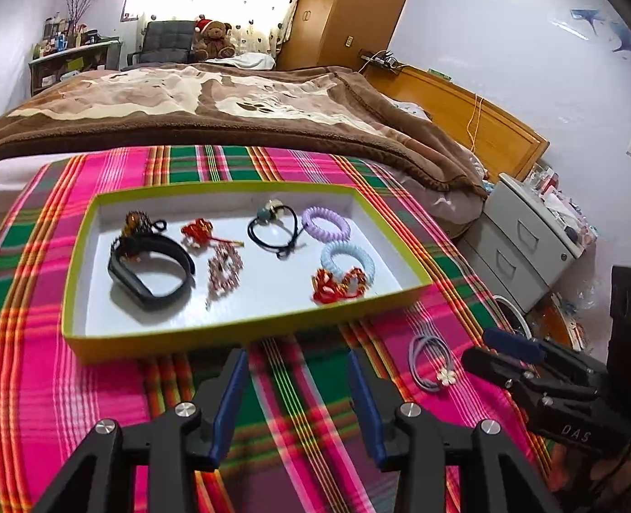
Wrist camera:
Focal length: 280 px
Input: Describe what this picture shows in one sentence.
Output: Robot grippers are in front of a table with a bright plaid cloth, where a shallow box holds hair ties, a black wristband and small trinkets, with a bed and furniture behind.
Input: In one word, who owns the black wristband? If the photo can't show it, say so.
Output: Unknown
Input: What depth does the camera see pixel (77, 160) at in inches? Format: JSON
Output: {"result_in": 10.4}
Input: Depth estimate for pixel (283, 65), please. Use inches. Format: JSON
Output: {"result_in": 80.7}
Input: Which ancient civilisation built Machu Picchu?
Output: The Inca
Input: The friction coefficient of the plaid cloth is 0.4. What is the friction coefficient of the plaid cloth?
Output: The plaid cloth's friction coefficient is 0.4.
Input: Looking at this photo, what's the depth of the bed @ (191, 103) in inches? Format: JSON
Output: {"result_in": 27.4}
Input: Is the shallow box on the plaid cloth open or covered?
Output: The box is open, with its contents in view.
